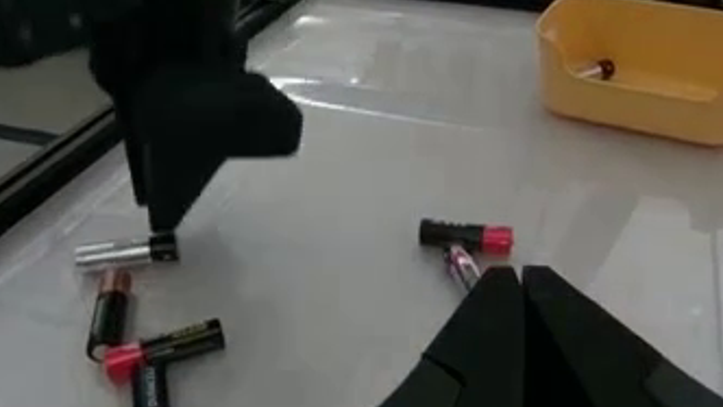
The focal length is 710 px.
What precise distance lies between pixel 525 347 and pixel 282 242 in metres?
0.313

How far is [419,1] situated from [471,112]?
0.747 feet

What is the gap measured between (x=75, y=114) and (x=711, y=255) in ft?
7.234

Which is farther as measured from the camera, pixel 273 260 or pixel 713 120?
pixel 713 120

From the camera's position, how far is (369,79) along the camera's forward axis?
543 mm

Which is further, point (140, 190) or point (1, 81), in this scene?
point (1, 81)

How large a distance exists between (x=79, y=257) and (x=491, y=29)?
39.1 cm

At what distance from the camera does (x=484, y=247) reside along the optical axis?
362 millimetres

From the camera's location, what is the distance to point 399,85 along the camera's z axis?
0.531 m

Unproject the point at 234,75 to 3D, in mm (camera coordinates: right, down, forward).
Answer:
(-53, -55, 308)

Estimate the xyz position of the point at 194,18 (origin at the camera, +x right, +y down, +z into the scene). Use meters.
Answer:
(-0.073, -0.083, 0.324)

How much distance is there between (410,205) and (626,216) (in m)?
0.123

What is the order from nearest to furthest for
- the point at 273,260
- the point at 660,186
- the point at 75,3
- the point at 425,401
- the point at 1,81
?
the point at 425,401, the point at 75,3, the point at 273,260, the point at 660,186, the point at 1,81

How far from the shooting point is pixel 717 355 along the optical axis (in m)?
0.300

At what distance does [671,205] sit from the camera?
39.2 centimetres

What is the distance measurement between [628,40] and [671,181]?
0.477 ft

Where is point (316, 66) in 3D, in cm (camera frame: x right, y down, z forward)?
(-3.4, -10.9, 56.5)

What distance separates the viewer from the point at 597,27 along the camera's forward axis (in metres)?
0.511

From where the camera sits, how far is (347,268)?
1.200 ft

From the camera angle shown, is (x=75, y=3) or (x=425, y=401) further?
(x=75, y=3)

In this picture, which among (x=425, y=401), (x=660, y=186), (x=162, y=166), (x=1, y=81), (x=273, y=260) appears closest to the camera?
(x=425, y=401)

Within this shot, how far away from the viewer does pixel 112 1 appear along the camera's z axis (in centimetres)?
30.8

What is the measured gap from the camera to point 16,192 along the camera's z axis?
416 millimetres
